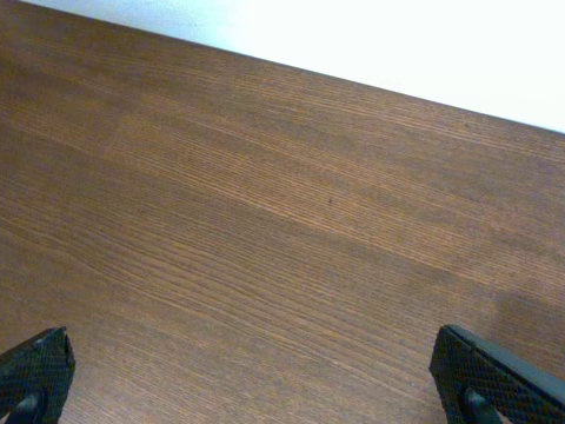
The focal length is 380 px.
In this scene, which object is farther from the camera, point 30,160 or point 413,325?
point 30,160

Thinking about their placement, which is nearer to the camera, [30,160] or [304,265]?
[304,265]

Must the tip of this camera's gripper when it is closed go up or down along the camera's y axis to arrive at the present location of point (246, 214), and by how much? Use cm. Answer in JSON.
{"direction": "up", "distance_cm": 3.1}

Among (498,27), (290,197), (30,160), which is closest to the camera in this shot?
(498,27)

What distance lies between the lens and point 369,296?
0.324m

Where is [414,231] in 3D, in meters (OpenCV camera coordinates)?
(0.113, 0.017, 0.337)

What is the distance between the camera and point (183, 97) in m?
0.386

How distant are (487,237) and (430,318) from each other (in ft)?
0.279

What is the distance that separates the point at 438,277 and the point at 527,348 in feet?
0.269

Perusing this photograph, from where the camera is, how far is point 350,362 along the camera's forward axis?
12.24 inches

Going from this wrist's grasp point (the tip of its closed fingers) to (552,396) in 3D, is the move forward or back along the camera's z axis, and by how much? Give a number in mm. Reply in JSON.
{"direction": "back", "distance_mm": 31}

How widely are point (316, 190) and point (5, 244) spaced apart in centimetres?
30.6

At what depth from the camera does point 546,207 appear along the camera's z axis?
0.336 meters

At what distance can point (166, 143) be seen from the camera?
37.3 centimetres

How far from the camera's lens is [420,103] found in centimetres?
36.9

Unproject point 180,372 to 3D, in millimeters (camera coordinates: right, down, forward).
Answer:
(-86, 135, 314)

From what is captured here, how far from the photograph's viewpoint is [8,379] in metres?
0.068

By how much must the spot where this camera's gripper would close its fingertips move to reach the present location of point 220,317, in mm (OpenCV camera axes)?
(-46, 56, 230)

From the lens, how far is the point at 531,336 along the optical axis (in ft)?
1.016

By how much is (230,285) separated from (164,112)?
18.9cm

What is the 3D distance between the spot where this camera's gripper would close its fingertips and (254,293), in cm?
23.8

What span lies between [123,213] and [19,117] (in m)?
0.172

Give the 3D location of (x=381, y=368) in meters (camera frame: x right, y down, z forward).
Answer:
(0.078, 0.124, 0.308)

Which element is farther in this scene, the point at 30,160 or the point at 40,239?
the point at 30,160

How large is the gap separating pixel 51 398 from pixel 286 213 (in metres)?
0.273

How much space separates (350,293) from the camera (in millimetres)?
325

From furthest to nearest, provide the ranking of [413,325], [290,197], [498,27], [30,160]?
[30,160]
[290,197]
[413,325]
[498,27]
